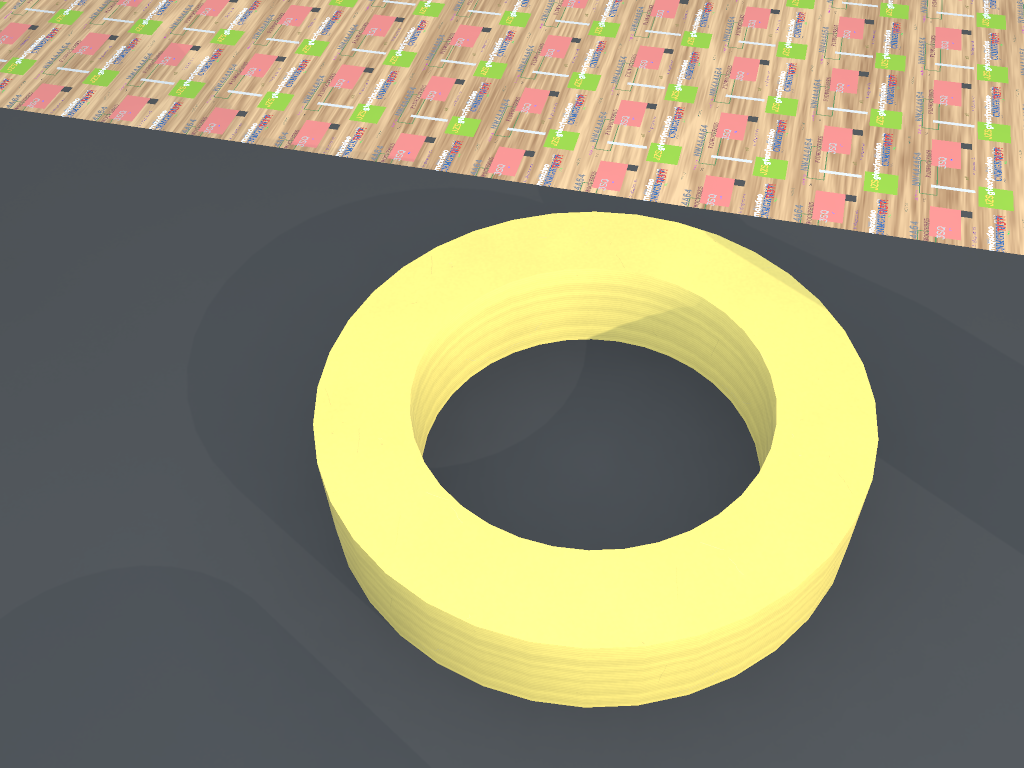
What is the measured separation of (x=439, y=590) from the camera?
198 mm

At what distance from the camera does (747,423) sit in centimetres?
25.0

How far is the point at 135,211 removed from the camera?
0.308 metres

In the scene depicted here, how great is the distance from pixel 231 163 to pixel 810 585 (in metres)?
0.209

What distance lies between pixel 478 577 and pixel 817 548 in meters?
0.063

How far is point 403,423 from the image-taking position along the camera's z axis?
0.224 meters

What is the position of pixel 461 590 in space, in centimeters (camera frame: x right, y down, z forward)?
(-0.9, 3.8, 19.8)

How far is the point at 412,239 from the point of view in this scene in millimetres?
296

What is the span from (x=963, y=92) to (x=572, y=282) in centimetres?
159.4

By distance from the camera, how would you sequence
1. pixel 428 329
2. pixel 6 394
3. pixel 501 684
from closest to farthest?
1. pixel 501 684
2. pixel 428 329
3. pixel 6 394

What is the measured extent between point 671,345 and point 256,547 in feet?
0.351

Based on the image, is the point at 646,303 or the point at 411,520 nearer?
the point at 411,520

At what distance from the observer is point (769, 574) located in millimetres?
198

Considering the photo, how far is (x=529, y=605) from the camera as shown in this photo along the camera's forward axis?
196 mm

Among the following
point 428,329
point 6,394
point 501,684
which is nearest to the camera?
point 501,684

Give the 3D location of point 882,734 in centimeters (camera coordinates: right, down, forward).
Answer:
(6.9, 6.5, 20.3)

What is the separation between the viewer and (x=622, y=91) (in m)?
1.674

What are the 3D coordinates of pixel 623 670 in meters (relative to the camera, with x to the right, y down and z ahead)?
(0.020, 0.052, 0.196)

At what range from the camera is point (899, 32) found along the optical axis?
175.4 cm

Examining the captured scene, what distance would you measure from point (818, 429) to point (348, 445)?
0.311 feet

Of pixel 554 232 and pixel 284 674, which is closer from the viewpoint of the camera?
pixel 284 674

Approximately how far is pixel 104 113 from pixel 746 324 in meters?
1.647
